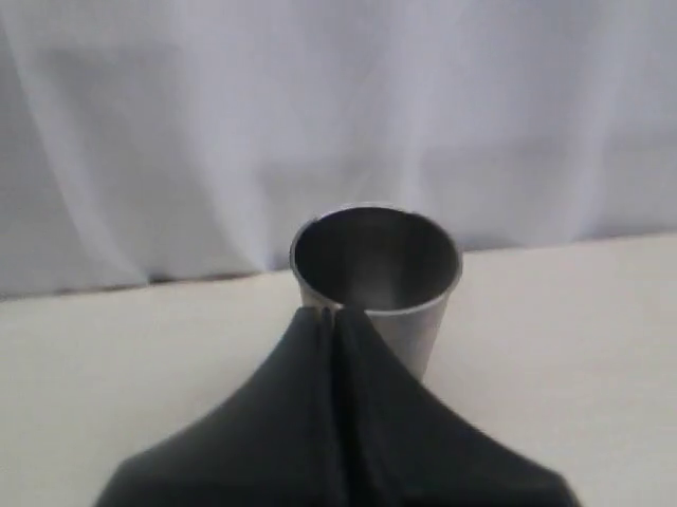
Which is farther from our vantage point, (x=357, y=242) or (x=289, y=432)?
(x=357, y=242)

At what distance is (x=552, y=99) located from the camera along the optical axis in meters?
0.41

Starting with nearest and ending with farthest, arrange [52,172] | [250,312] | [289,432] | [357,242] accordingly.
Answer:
[289,432], [357,242], [52,172], [250,312]

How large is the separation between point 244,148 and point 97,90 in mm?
105

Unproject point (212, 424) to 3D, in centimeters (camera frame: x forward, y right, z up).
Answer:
(6.7, -1.6, -2.5)

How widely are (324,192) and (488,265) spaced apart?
16.8 cm

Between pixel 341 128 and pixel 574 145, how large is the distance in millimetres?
202

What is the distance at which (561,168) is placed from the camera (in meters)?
0.46

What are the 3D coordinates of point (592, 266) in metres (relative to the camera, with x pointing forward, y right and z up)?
(0.476, 0.232, -0.033)

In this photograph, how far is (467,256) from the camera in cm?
48.9

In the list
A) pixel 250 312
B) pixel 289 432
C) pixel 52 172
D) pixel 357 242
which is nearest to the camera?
pixel 289 432

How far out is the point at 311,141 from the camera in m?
0.40

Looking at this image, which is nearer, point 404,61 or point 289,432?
point 289,432

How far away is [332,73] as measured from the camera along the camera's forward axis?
37.3 cm

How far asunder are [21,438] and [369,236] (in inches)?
10.43

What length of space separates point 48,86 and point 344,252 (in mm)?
220

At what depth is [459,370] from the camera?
1.267 ft

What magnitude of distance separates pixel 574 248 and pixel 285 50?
0.33 metres

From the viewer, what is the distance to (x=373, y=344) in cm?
9.6

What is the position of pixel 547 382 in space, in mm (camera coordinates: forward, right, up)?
(377, 151, -110)

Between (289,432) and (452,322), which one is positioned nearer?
(289,432)

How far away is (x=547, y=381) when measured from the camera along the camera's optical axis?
0.38m

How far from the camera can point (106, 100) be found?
35.2 cm
